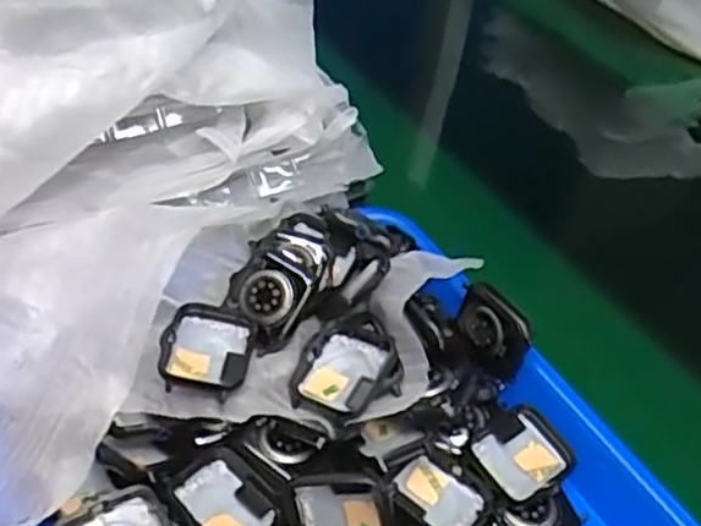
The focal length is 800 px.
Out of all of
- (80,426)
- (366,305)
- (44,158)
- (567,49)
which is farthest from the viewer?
(567,49)

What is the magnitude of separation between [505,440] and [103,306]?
0.612ft

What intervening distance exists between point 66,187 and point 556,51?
67.0 centimetres

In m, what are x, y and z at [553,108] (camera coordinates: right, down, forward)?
(0.234, -0.178, 0.925)

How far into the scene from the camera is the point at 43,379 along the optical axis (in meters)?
0.332

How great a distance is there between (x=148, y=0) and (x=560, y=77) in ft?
2.069

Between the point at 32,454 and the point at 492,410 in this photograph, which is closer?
the point at 32,454

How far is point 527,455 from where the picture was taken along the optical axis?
358 millimetres

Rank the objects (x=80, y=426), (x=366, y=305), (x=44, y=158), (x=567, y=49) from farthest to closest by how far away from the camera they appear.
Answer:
(x=567, y=49) → (x=366, y=305) → (x=44, y=158) → (x=80, y=426)

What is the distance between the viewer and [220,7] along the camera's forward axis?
0.384 meters

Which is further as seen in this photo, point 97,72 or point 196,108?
point 196,108

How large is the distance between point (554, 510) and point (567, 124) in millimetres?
660

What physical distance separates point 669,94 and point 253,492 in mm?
583

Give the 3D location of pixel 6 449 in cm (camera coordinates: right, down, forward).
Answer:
(-13.9, 7.6, 32.0)

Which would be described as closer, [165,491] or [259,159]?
[165,491]

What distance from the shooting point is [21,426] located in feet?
1.063

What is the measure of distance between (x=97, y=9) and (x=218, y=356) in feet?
0.570

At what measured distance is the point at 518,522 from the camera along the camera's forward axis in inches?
13.30

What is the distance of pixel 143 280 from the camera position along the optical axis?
1.084 ft

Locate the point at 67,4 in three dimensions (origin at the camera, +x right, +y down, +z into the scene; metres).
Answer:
(-0.134, -0.122, 0.374)

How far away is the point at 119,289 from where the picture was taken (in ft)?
1.096

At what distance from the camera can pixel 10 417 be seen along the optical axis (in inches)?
12.87

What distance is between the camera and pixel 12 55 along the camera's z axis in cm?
34.5
